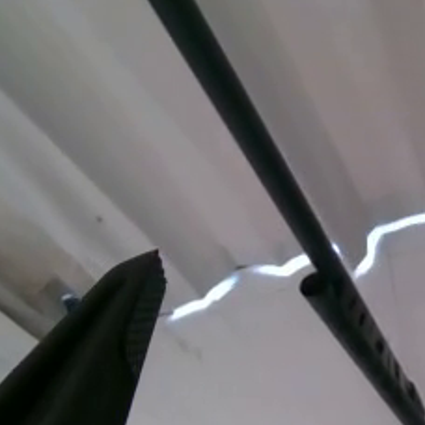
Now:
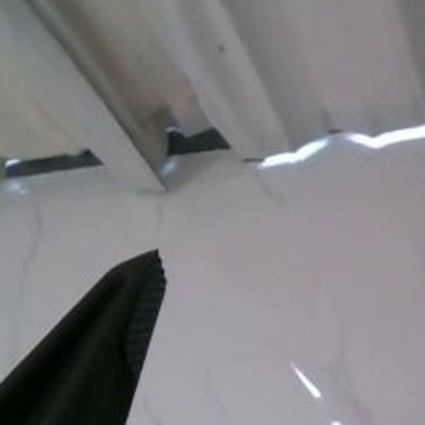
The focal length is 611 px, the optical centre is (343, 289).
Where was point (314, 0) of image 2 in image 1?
[185, 157]
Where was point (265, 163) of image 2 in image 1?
[174, 315]
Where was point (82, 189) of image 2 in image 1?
out of view
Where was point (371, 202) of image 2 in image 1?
[293, 340]
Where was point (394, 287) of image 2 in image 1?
out of view
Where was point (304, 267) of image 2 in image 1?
out of view
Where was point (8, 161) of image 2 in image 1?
out of view
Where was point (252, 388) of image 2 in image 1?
out of view
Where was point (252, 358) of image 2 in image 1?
out of view
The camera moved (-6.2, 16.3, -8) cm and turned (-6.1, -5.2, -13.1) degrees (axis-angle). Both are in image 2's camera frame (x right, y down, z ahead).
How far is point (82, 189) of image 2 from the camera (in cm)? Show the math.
In image 1: out of view, so can't triangulate
Estimated depth ≈ 182.9 cm
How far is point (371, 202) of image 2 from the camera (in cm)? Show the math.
In image 1: (293, 340)
Lens distortion: small
With the camera's turn undone = (293, 340) rotated by (6.1, 5.2, 13.1) degrees = (345, 269)
Disparity in y = 269 - 202 = 67 px
Pixels from centre = 269 - 289 = -20 px
Depth = (focal length · move down - pixels from centre · move ahead) / disparity = (611 · 16.3 - (-20) · (-8)) / 67 = (9959.3 - 160) / 67 = 9799.3 / 67 = 146.3 cm
